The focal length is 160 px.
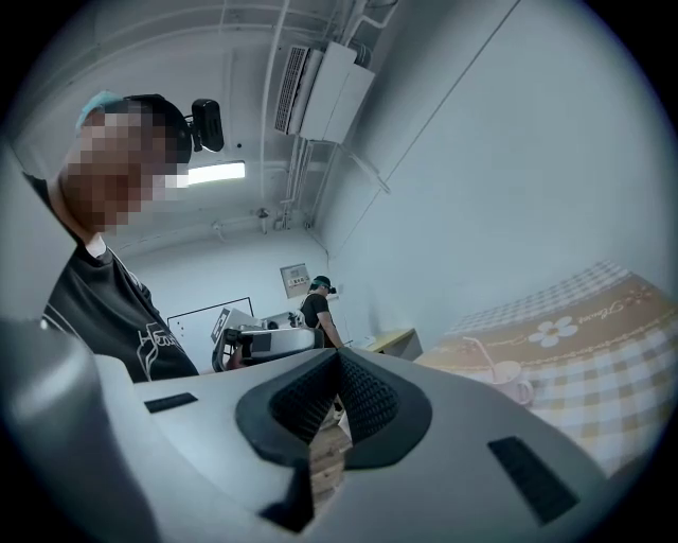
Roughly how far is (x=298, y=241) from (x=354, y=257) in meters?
1.312

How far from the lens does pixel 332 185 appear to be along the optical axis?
2316mm

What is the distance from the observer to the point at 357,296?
2.358 m

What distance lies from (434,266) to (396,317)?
78.4cm

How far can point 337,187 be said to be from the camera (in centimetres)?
221.8

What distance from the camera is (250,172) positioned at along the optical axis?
1.932m

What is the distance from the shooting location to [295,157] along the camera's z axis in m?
1.803

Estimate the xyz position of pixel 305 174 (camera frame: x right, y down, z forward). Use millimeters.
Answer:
(-490, -1378, 2108)

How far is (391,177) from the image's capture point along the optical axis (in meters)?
1.372

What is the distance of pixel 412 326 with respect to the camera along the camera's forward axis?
1.537 metres

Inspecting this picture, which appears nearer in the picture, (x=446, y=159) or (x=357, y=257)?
(x=446, y=159)

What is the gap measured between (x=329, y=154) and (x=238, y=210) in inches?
69.35

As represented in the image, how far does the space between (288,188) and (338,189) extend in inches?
29.67

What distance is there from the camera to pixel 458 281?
1046 mm

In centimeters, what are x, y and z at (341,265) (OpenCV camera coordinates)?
(3.7, -5.8, 259.9)

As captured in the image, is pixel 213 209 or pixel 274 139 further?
pixel 213 209

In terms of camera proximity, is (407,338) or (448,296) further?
(407,338)
